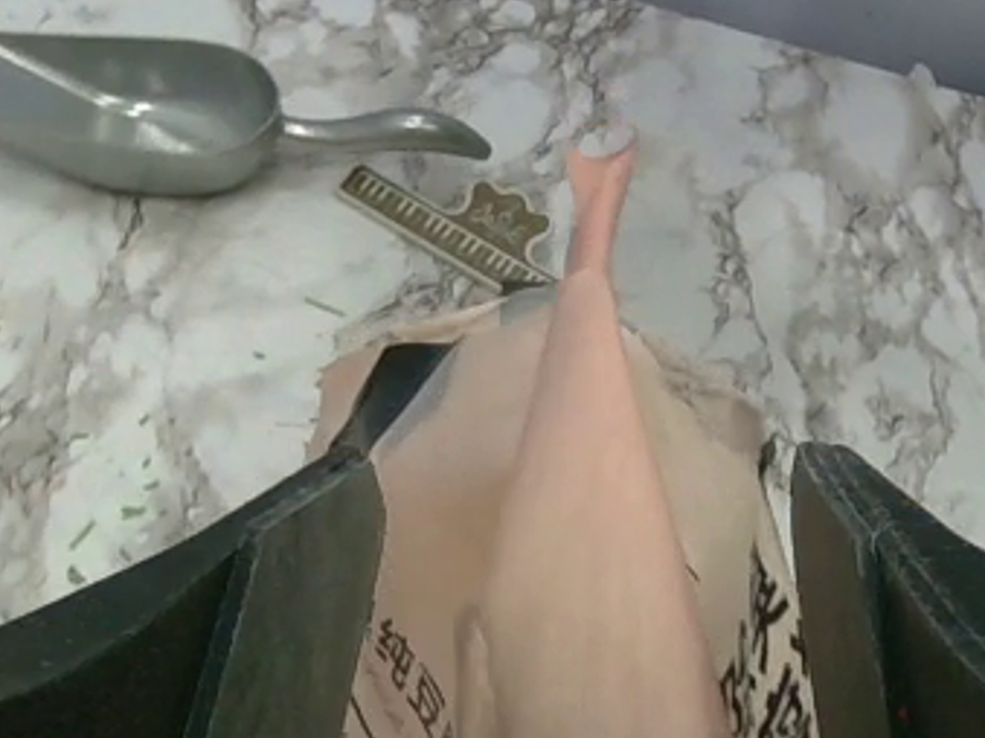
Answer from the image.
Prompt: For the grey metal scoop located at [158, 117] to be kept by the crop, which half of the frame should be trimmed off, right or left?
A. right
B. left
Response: A

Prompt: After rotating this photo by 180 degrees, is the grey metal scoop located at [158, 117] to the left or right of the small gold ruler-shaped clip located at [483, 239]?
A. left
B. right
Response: B

